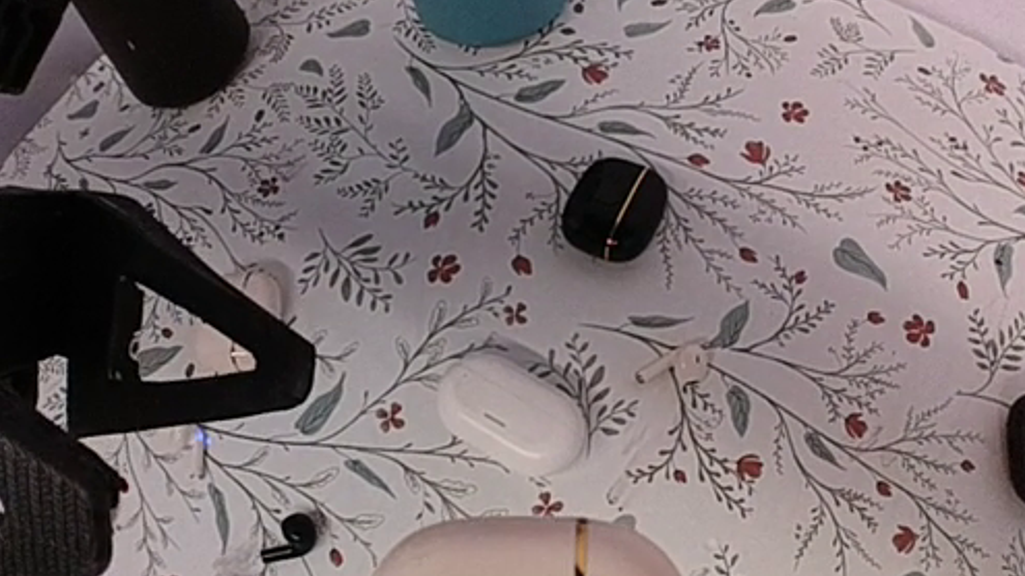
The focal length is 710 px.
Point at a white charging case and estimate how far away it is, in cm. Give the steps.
Pixel: (506, 413)
Edges: (445, 375), (580, 457)
Apparent size = √((580 - 445)² + (457 - 375)²) = 158 px
Real size ≈ 6.6 cm
Depth = focal length × real size / apparent size = 710 × 6.6 / 158 = 29.7 cm
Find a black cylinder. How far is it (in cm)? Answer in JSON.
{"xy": [156, 5], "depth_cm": 36.8}
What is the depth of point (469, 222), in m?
0.359
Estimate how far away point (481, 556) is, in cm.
8.3
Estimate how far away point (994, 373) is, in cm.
28.5
